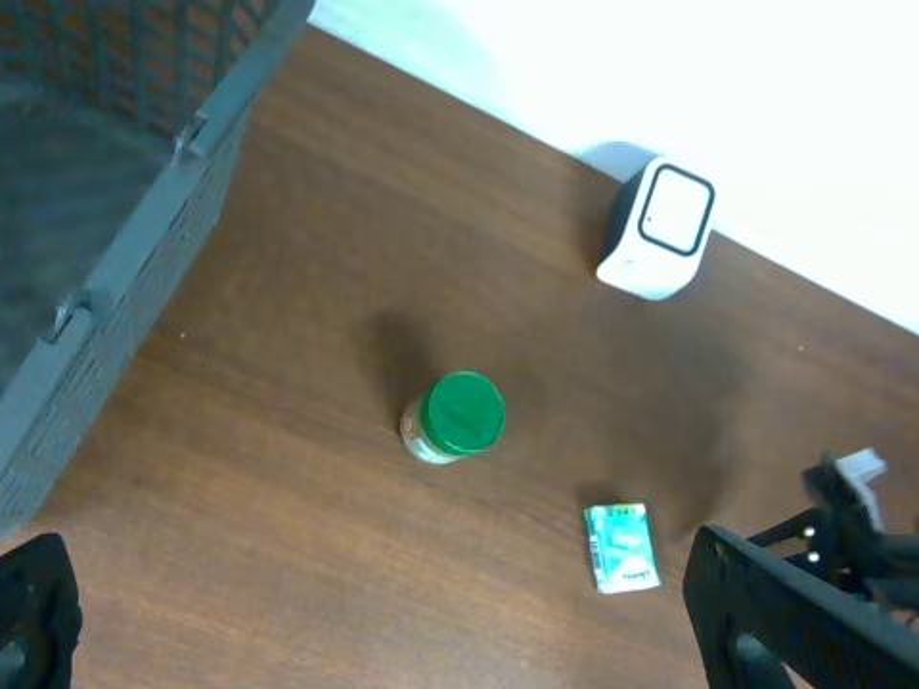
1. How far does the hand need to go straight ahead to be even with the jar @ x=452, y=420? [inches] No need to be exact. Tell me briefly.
Close to 14 inches.
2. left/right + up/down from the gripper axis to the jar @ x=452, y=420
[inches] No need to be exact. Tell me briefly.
Move 2 inches to the right and 8 inches down.
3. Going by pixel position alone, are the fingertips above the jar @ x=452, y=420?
No.
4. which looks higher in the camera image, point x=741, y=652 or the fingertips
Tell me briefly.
The fingertips are higher in the camera image.
